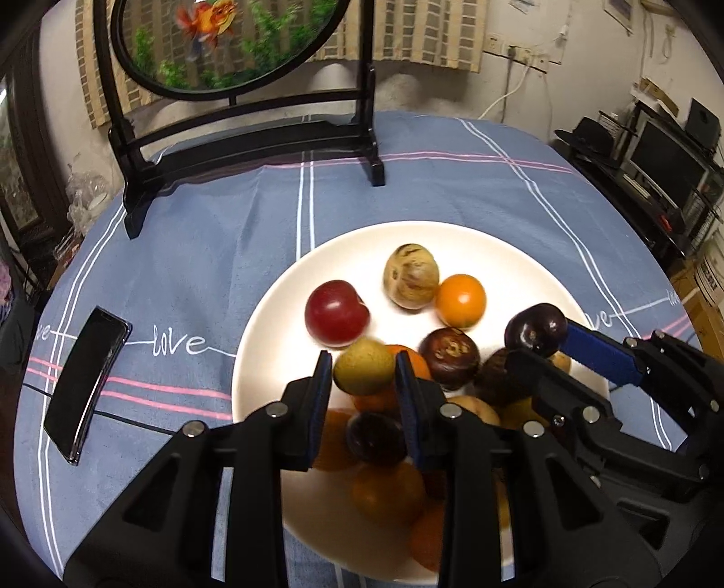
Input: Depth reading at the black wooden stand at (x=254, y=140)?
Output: 0.31 m, roughly.
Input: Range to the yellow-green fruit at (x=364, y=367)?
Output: Approximately 0.11 m.
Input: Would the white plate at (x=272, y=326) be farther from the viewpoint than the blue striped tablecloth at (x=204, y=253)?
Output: No.
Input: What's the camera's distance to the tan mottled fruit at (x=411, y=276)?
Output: Estimated at 0.18 m.
